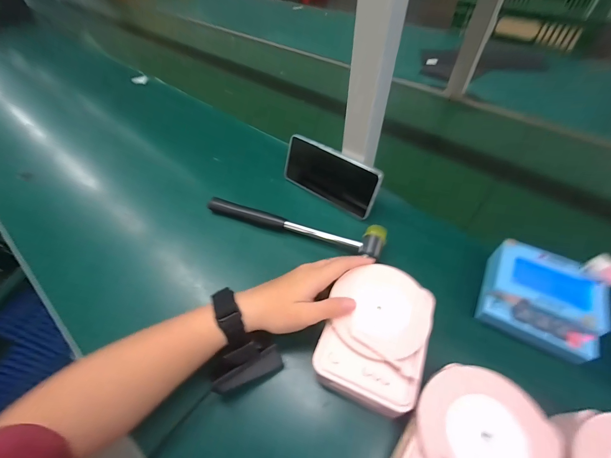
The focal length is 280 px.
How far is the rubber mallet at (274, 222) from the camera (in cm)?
42.3
